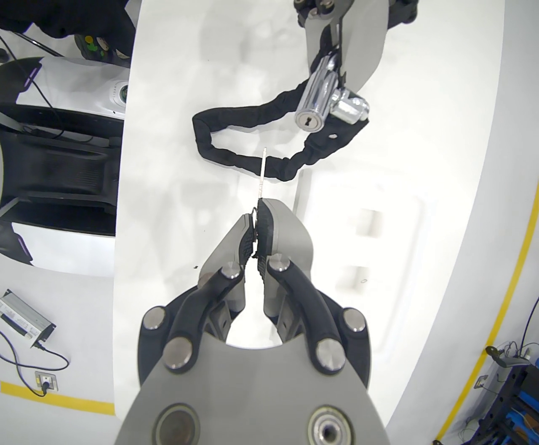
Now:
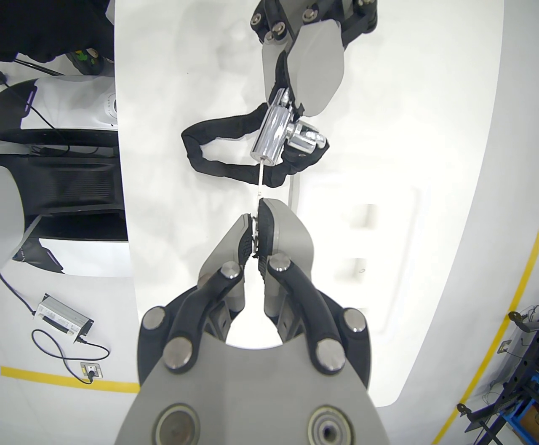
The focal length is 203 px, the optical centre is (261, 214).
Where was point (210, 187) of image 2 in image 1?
[214, 177]
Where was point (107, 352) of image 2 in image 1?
[66, 362]
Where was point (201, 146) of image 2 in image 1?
[211, 133]
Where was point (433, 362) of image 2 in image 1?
[413, 395]
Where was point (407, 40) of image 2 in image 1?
[416, 62]
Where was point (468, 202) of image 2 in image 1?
[464, 221]
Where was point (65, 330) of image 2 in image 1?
[23, 332]
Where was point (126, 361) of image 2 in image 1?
[86, 375]
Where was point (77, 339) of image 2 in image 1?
[35, 344]
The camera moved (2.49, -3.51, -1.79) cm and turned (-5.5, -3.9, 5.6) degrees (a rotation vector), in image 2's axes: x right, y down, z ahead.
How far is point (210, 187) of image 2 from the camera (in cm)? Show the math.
Same point in image 1: (214, 177)
Lens distortion: small
With the camera's turn undone = (214, 177) rotated by (5.5, 3.9, -5.6) degrees = (223, 161)
Disparity in y = 161 - 187 = -26 px
Pixels from centre = 161 - 214 = -53 px
Depth = (focal length * move down - pixels from centre * move ahead) / disparity = (203 * (-3.51) - (-53) * (-1.79)) / (-26) = (-712.53 - 94.87) / (-26) = -807.4 / (-26) = 31.1 cm
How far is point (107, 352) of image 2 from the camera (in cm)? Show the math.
Same point in image 1: (66, 362)
Lens distortion: too large to triangulate
Depth by eye ≈ 107.2 cm
